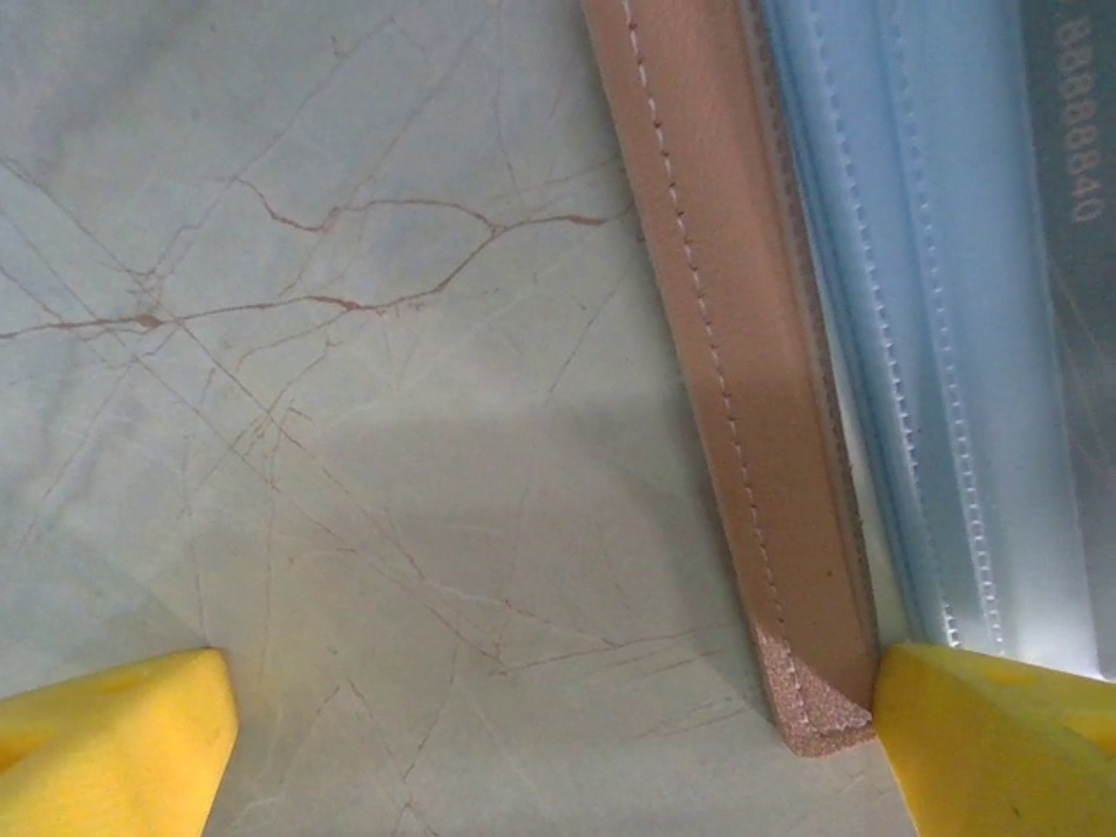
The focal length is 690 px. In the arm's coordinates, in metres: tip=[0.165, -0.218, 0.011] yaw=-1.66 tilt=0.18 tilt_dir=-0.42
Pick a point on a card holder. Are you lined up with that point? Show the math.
Card holder: at (904, 91)
Spot straight below the gripper: (553, 678)
Offset right in the image ~ 0.036 m
Offset up in the image ~ 0.072 m
Image right, in the arm's axes = (cos(yaw), sin(yaw)) = (cos(-1.66), sin(-1.66)) = (-0.089, -0.996)
Image up, in the arm's axes = (-sin(yaw), cos(yaw)) = (0.996, -0.089)
Move = offset right * image right + offset up * image up = 0.036 * (-0.089, -0.996) + 0.072 * (0.996, -0.089) = (0.069, -0.042) m
Goal = tip + move = (0.165, -0.218) + (0.069, -0.042) = (0.234, -0.260) m
Length of the move = sqrt(0.069**2 + (-0.042)**2) = 0.081 m
Lined up (within 0.02 m)? 0.081 >= 0.02, so no
